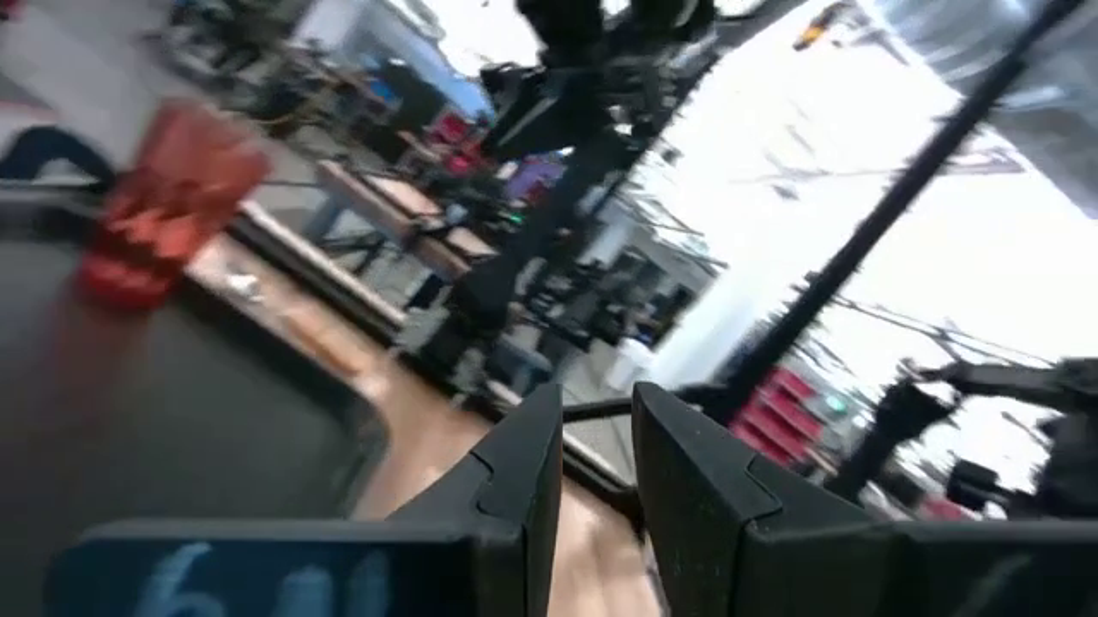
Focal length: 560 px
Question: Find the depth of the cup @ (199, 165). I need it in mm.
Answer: 423 mm

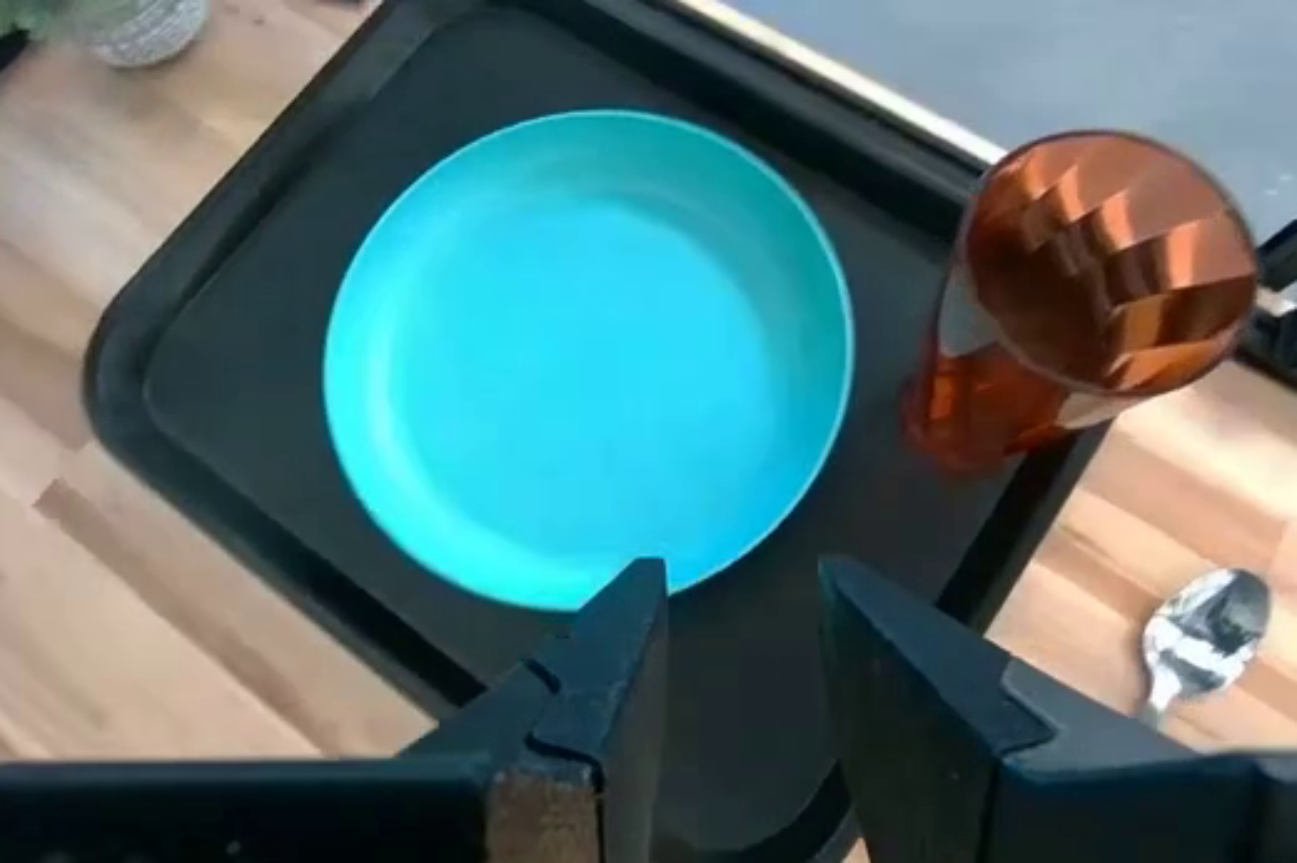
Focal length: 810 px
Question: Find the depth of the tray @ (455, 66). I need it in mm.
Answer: 472 mm

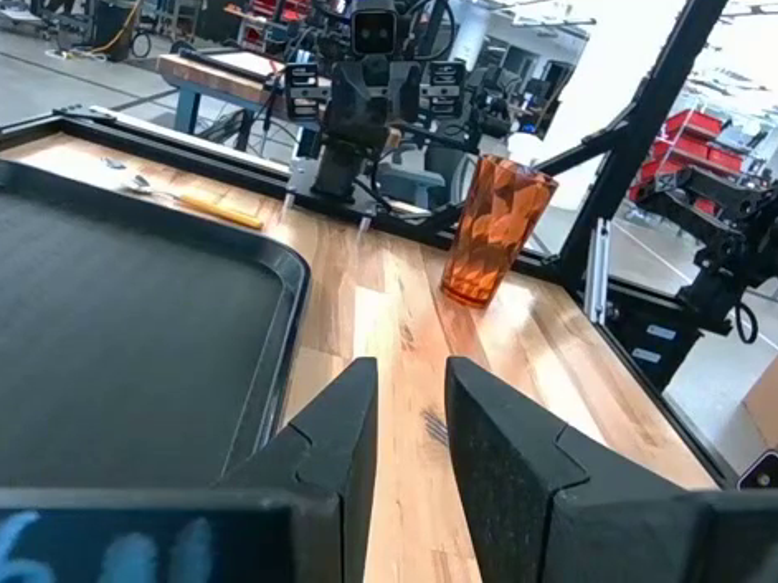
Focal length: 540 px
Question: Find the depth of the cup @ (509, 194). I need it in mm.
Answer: 574 mm

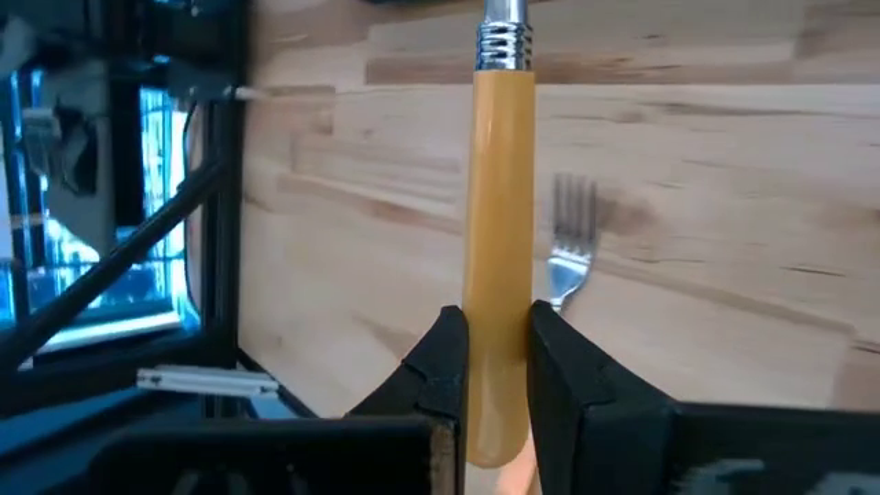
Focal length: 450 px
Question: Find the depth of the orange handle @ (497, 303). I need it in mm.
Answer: 100 mm

